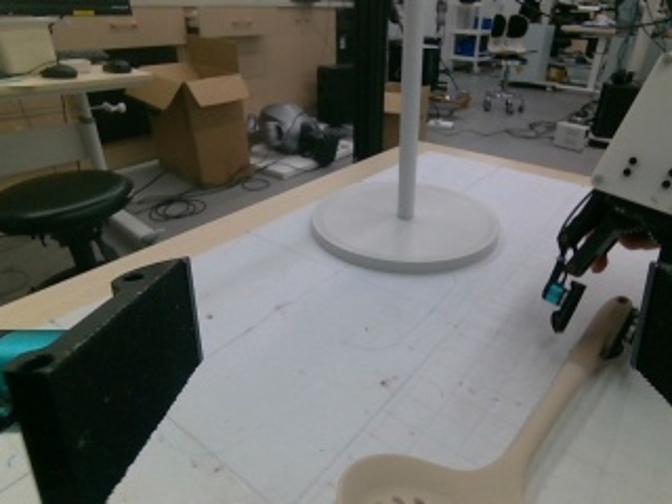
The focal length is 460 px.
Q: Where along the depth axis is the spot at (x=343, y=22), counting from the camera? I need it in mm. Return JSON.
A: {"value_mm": 3239}
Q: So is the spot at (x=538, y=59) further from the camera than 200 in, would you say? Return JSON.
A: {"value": false}
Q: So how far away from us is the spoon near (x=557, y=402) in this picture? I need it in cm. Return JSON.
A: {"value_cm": 27.9}
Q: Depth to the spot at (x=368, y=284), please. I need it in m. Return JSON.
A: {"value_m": 0.413}
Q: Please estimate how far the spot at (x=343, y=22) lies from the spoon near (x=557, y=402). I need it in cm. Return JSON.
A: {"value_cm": 343.1}
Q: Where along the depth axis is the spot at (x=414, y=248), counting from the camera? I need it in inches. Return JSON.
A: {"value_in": 17.5}
